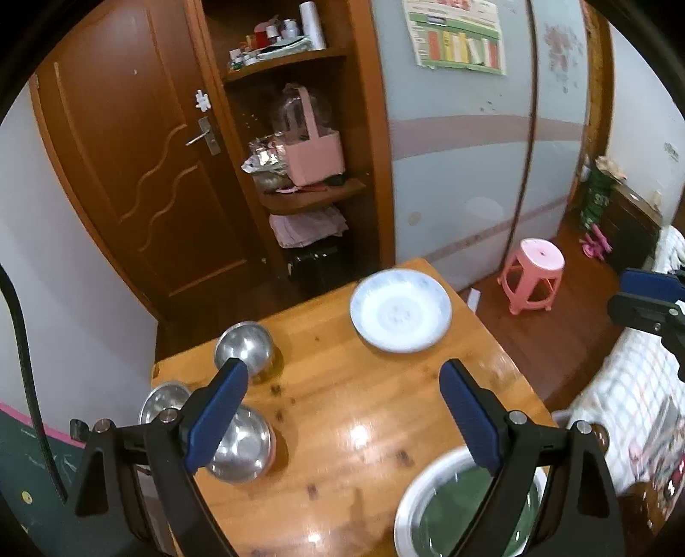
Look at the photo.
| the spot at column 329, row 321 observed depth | 0.493 m. |
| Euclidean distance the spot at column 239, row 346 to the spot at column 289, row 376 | 0.102 m. |
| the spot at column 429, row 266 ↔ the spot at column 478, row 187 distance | 0.569 m. |
